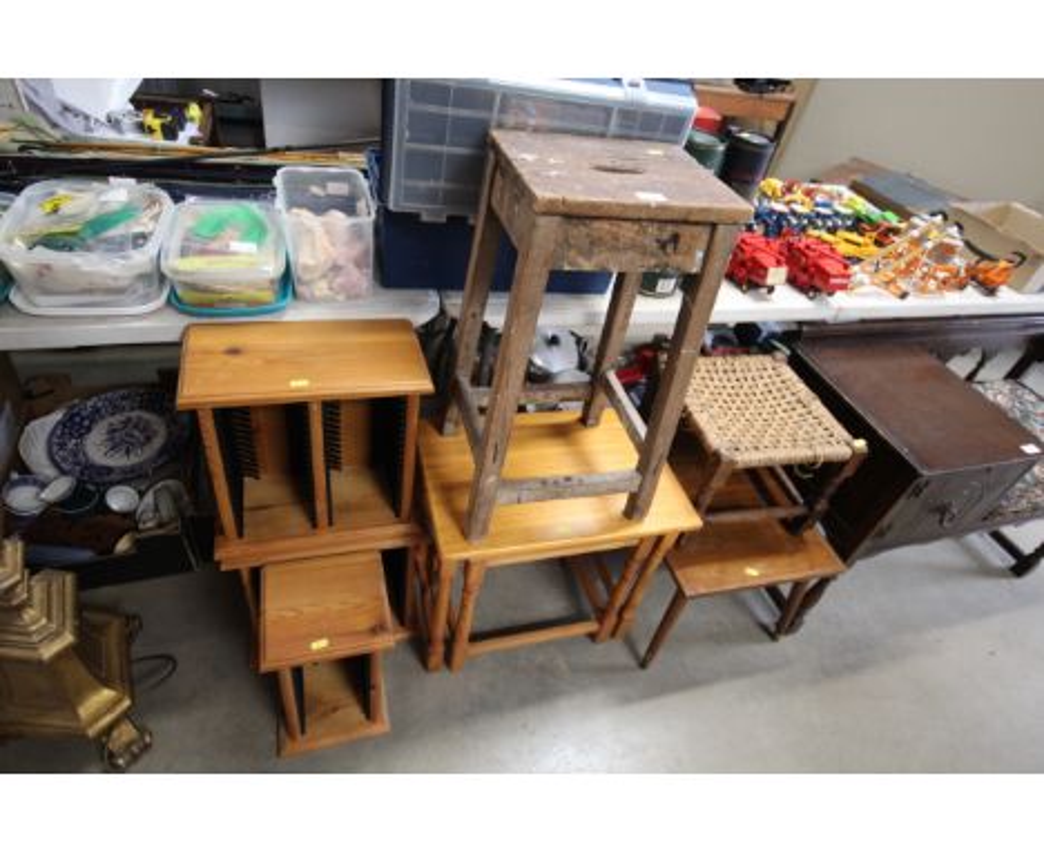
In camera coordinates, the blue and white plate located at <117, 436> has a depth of six feet.
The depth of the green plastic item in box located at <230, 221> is five feet.
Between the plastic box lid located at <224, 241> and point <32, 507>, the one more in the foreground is the plastic box lid located at <224, 241>.
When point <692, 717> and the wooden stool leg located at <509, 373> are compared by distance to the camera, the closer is the wooden stool leg located at <509, 373>.
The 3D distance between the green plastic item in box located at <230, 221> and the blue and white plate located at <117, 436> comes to two feet.
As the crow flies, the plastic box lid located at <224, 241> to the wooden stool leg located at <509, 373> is two feet.
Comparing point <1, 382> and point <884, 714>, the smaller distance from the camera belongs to point <1, 382>.
